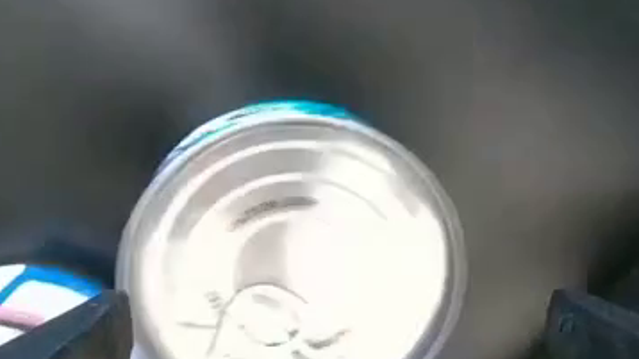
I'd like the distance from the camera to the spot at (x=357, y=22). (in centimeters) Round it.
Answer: 16 centimeters
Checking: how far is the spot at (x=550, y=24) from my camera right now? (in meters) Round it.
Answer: 0.17 meters
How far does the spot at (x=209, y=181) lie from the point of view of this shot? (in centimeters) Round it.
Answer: 14 centimeters
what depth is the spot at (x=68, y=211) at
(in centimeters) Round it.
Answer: 17 centimeters
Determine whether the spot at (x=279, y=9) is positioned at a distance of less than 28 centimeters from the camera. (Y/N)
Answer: Y
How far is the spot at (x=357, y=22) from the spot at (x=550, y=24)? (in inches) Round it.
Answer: 2 inches
